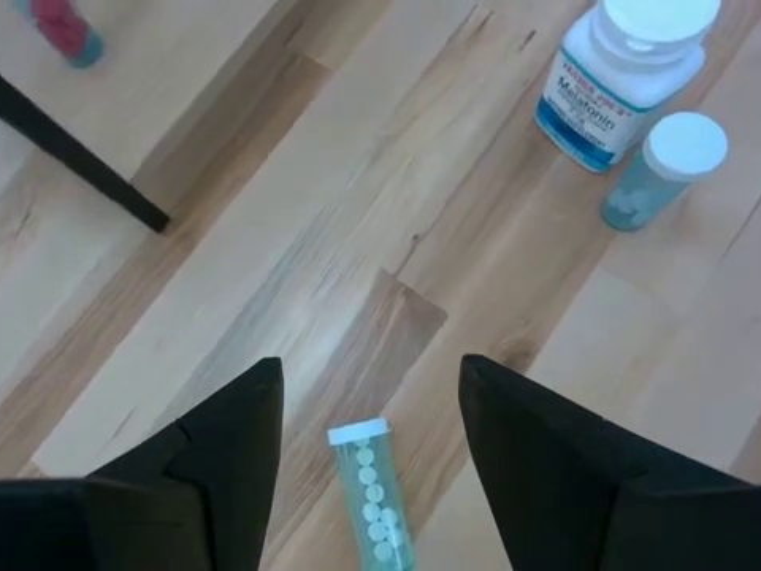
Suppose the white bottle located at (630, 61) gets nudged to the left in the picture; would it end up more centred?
yes
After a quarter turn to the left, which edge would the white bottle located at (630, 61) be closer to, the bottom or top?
top
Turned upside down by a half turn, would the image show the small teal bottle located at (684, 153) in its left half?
yes
